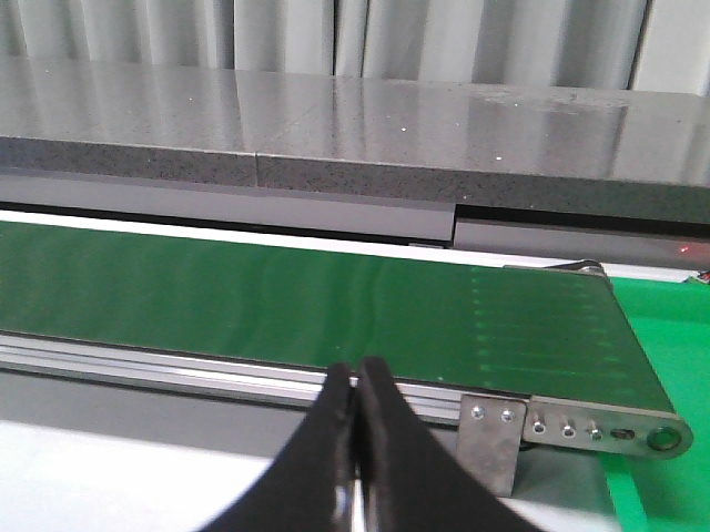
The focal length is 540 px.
### I need the actual distance from the spot at pixel (221, 345) to the spot at pixel (284, 449), not the on-screen one. Answer in cm.
about 25.3 cm

### Camera distance of the spot at pixel (678, 302) in cm?
about 47.8 cm

### Give the depth of the spot at pixel (105, 336) relative to the camera. Answer in cm.
about 32.7 cm

### Depth reading at the spot at pixel (221, 345) in cm?
about 32.3 cm

### Find the distance between the spot at pixel (284, 449) and the camera. Answer in cm.
about 8.0 cm

